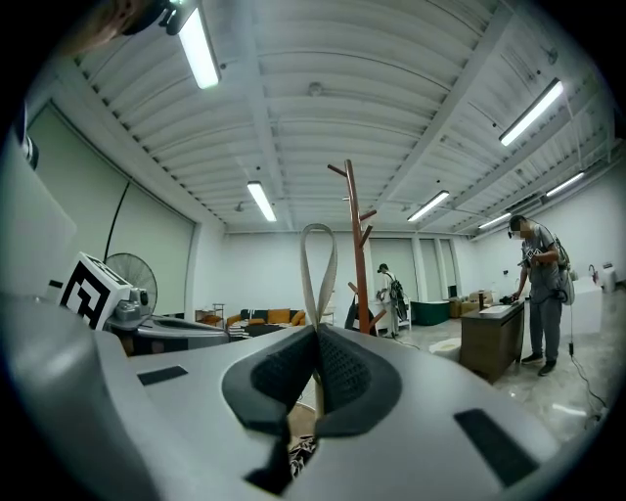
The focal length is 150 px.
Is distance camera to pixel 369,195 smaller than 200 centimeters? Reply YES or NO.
NO.

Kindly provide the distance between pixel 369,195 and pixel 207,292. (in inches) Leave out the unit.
203.5

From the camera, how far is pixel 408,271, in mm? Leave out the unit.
4859

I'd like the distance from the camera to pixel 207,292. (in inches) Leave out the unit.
146.7

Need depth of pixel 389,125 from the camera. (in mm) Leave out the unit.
1661

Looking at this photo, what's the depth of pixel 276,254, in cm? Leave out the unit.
473.4

